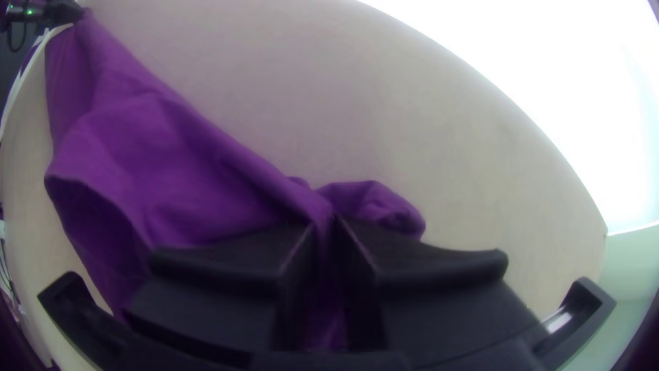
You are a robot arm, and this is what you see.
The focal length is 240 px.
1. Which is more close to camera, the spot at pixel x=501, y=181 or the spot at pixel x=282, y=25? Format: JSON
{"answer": "spot at pixel x=501, y=181"}
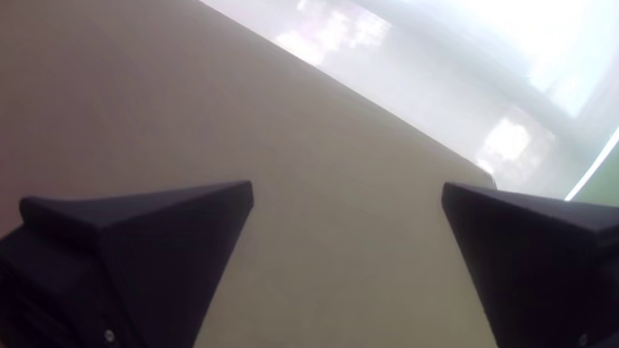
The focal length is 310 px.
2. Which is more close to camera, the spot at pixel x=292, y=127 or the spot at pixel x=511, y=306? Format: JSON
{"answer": "spot at pixel x=511, y=306"}
